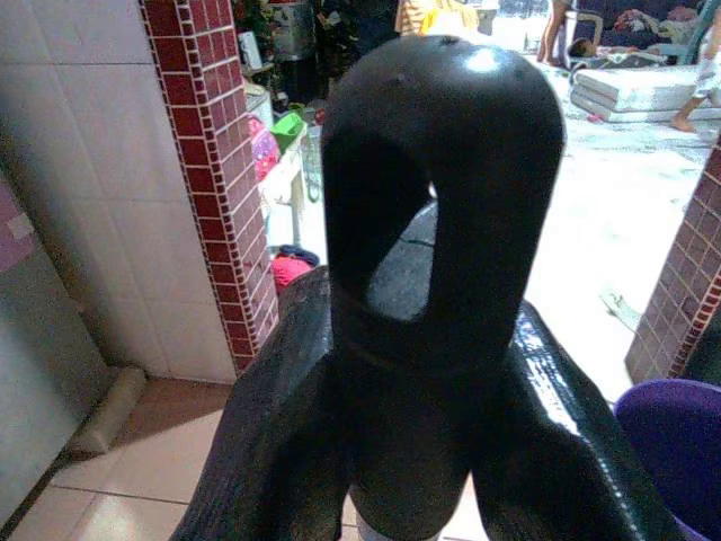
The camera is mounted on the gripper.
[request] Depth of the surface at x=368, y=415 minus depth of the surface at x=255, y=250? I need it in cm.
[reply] -93.4 cm.
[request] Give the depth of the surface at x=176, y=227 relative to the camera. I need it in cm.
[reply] 89.5 cm.
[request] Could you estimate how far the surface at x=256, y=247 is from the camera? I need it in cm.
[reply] 100.6 cm.
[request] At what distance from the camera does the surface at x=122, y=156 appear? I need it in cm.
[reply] 83.1 cm.
